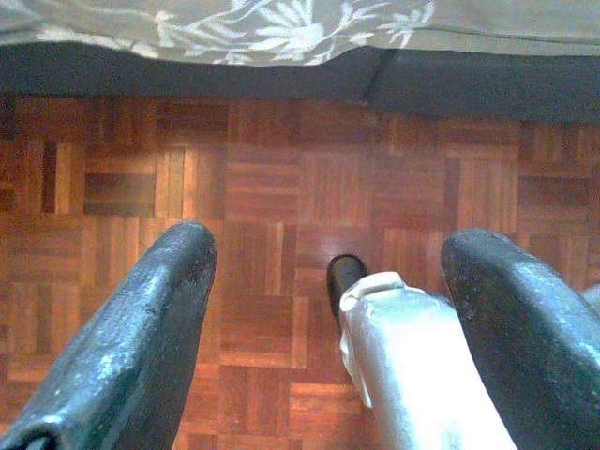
Input: How far into the scene is the parquet floor at 280,188, counting from the camera (millimetres)?
Output: 655 mm
Input: Work out how far pixel 435,186 is from the camera's viewpoint. Use millimetres.
Output: 672 mm
Input: Along the viewing direction, how far away is pixel 317,156 (millimetres)?
Output: 657 mm
